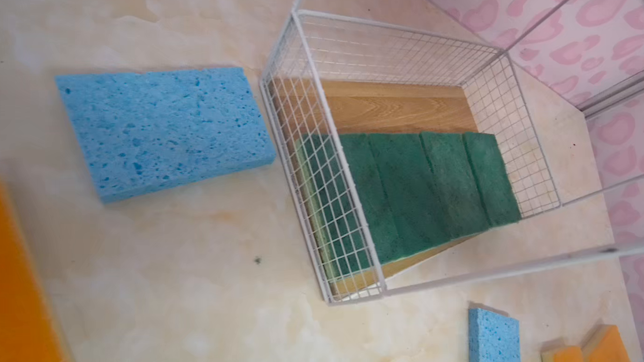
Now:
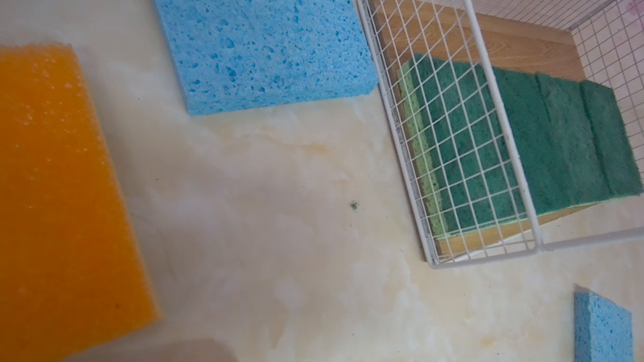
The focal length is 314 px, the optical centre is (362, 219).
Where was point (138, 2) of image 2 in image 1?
[54, 113]
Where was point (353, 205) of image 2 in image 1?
[257, 260]
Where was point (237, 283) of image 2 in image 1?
[148, 340]
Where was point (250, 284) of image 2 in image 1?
[160, 340]
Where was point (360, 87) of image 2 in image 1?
[259, 162]
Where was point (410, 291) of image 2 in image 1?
[311, 327]
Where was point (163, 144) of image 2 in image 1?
[79, 231]
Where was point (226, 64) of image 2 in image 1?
[133, 161]
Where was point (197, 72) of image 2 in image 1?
[106, 171]
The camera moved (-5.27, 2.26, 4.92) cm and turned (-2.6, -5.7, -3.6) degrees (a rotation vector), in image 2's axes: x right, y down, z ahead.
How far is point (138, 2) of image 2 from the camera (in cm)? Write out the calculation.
In image 1: (54, 113)
Lens distortion: small, but non-square pixels can throw off triangulation
Depth by eye ~ 16.4 cm
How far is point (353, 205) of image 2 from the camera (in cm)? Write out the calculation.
In image 1: (257, 260)
Lens distortion: small
Without the rotation = (257, 260) rotated by (2.6, 5.7, 3.6) degrees = (289, 239)
Disparity in x = 289 - 353 = -64 px
Pixels from centre = 289 - 362 = -73 px
Depth = (focal length * move right - pixels from centre * move ahead) / disparity = (314 * (-5.27) - (-73) * 4.92) / (-64) = (-1654.78 - (-359.16)) / (-64) = -1295.62 / (-64) = 20.2 cm
